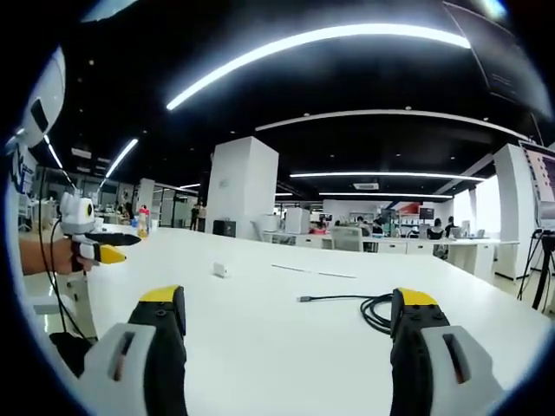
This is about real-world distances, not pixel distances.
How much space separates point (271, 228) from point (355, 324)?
2.767 meters

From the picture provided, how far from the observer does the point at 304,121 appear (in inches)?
119.47

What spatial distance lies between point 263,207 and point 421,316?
3746 mm

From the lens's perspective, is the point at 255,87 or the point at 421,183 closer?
the point at 255,87

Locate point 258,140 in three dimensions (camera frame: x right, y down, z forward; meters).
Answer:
(-0.601, -1.481, 3.577)

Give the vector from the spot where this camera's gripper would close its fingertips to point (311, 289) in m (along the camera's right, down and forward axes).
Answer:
(0.046, 0.131, 0.286)

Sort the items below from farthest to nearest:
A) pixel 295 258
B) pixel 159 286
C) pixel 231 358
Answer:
pixel 295 258
pixel 159 286
pixel 231 358

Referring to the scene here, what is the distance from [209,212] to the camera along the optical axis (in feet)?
11.887

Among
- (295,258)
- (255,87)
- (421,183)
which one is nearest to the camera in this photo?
(295,258)

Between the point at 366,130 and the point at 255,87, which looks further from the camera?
the point at 366,130

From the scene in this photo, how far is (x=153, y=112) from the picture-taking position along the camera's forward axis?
7.716 ft

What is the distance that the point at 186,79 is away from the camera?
179.3cm

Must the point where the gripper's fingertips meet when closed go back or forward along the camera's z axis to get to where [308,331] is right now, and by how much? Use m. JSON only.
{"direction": "forward", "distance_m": 0.094}

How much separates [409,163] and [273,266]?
4755mm

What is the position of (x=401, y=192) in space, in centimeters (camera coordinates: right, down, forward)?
(386.9, -65.5, 535.0)

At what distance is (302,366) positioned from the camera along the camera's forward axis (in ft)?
0.474

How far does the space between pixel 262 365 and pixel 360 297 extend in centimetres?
27.9

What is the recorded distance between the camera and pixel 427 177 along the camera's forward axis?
4.347m

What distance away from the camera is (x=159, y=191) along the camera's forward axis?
5.707 m

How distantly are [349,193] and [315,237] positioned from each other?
10.894ft

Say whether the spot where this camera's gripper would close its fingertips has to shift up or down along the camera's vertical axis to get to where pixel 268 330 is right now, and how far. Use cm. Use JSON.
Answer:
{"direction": "down", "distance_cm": 11.2}

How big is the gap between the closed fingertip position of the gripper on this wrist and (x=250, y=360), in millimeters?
120

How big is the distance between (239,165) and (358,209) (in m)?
3.821

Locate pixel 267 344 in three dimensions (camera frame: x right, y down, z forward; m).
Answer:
(-0.025, 0.165, 0.184)

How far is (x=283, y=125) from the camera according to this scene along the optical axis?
10.449 ft

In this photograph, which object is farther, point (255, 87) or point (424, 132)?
point (424, 132)

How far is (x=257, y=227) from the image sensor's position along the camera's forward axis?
2.219 meters
